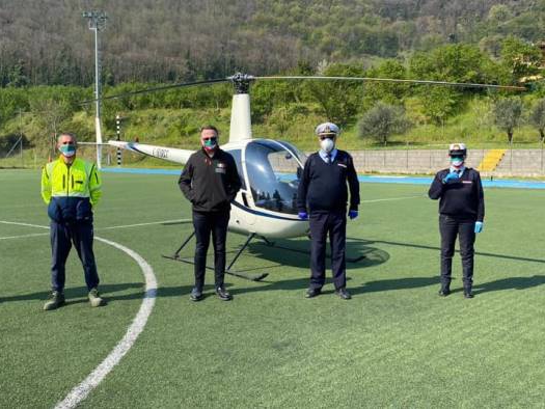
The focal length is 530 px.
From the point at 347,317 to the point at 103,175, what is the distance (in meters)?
34.2

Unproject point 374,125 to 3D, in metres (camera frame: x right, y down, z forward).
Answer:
(9.89, -7.73, 51.44)

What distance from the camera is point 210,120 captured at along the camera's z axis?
75392 millimetres

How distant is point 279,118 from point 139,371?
2627 inches

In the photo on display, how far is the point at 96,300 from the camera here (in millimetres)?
5994

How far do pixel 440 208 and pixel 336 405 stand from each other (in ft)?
11.7

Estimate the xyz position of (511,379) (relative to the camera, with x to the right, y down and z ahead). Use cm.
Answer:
(183, 134, 407)

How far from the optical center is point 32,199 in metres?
19.0

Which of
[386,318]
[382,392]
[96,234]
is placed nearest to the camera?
[382,392]

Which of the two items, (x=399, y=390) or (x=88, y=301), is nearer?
(x=399, y=390)

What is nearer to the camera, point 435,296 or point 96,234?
point 435,296

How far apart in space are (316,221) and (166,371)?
2.91 metres

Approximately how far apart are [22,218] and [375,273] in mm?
10147

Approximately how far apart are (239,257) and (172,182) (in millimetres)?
21907

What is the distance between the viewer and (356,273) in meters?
7.75

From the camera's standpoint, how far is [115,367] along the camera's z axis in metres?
4.22

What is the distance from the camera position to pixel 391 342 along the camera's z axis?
4.88m

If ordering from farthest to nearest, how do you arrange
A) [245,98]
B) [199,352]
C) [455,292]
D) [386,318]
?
[245,98] > [455,292] > [386,318] > [199,352]

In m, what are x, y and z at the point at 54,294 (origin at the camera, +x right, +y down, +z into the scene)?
(-2.48, 1.02, 5.94)

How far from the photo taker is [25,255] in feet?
29.2

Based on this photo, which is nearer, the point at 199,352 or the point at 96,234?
the point at 199,352

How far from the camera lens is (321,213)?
6416 millimetres

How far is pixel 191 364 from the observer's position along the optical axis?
430 cm
